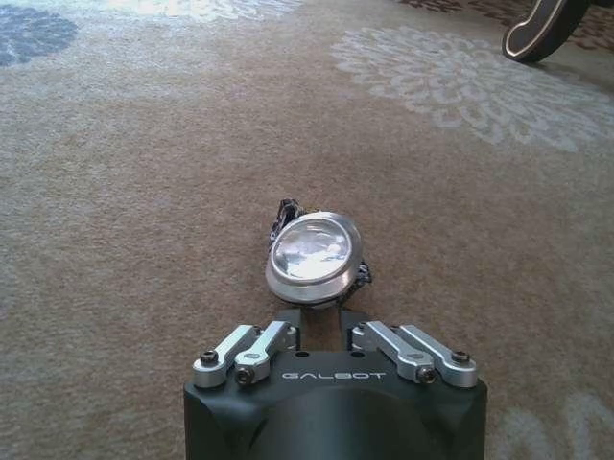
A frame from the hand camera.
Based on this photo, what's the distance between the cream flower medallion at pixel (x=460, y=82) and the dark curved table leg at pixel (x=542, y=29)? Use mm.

Roughly 202 mm

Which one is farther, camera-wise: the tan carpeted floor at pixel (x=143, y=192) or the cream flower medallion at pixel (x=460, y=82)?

The cream flower medallion

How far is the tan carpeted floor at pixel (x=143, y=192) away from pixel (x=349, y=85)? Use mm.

Roughly 321 mm

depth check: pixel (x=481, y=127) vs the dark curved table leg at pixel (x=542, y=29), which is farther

The dark curved table leg at pixel (x=542, y=29)

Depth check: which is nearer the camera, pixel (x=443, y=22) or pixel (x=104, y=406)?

Pixel (x=104, y=406)

